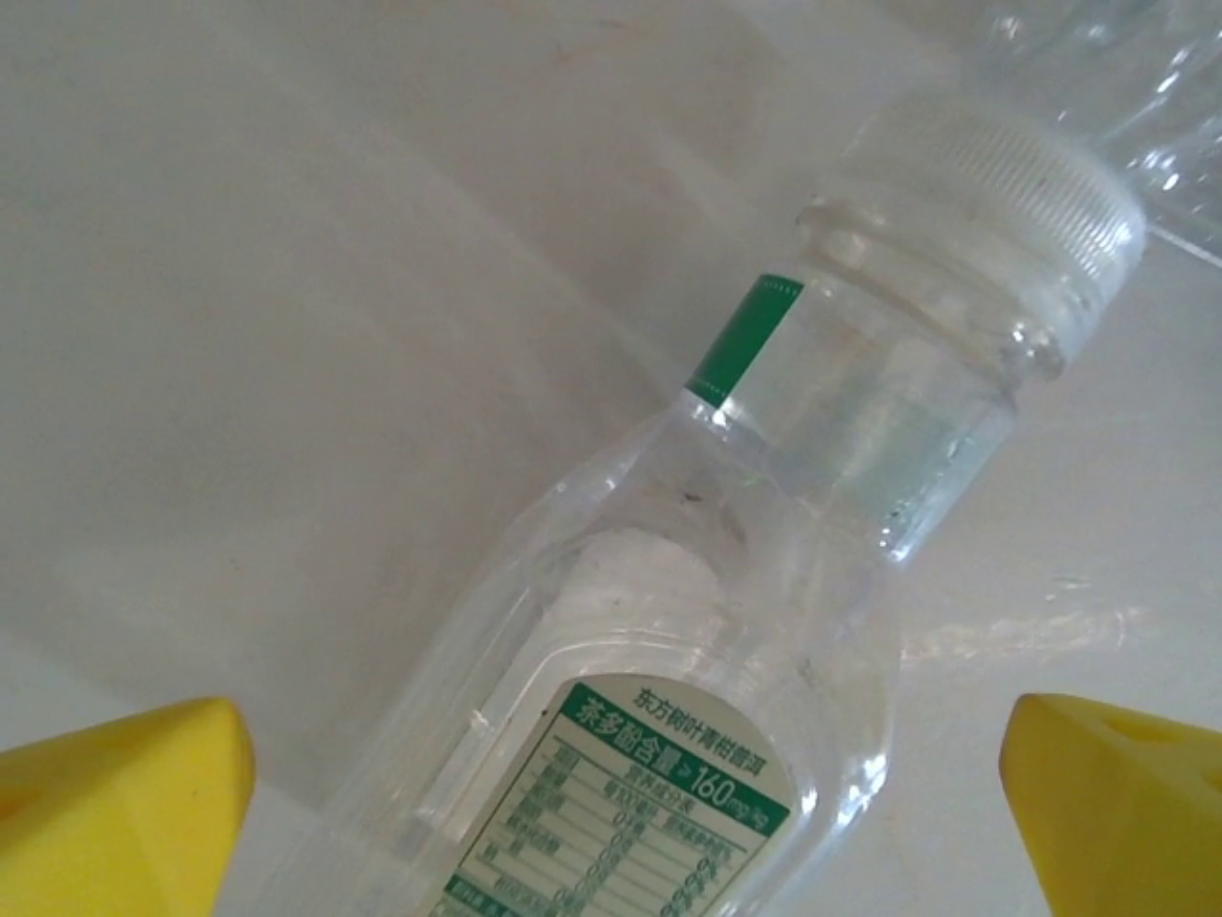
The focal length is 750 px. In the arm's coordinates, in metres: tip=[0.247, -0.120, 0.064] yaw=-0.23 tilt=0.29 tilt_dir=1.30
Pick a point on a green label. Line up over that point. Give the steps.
Green label: pixel (739, 342)
Spot straight below the gripper: (624, 737)
Gap right in the image ≈ 0.016 m
Gap up in the image ≈ 0.048 m
Image right, in the arm's axes = (cos(yaw), sin(yaw)) = (cos(-0.23), sin(-0.23)) = (0.974, -0.228)
Image up, in the arm's axes = (-sin(yaw), cos(yaw)) = (0.228, 0.974)
Move = gap right × image right + gap up × image up = 0.016 × (0.974, -0.228) + 0.048 × (0.228, 0.974) = (0.027, 0.043) m
Goal = tip + move = (0.247, -0.120) + (0.027, 0.043) = (0.274, -0.077) m
Length of the move = √(0.027² + 0.043²) = 0.051 m
Lined up to begin with (within 0.02 m)? 0.051 ≥ 0.02, so no
